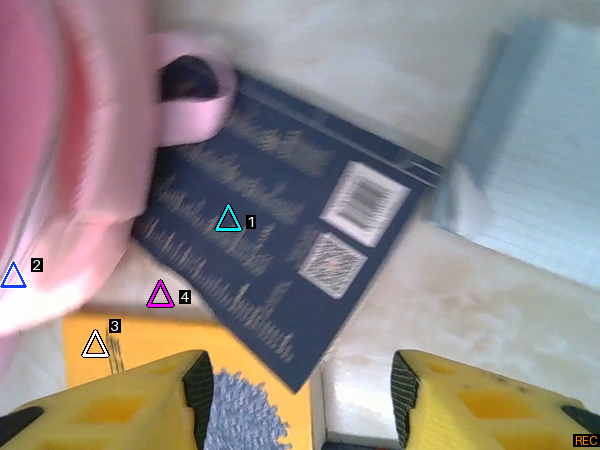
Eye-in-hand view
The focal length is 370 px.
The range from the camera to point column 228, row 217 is twenty-two centimetres.
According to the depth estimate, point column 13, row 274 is nineteen centimetres from the camera.
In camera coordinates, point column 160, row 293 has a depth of twenty-six centimetres.
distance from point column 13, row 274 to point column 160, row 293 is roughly nine centimetres
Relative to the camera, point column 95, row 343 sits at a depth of twenty-seven centimetres.
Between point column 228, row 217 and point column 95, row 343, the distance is fifteen centimetres.
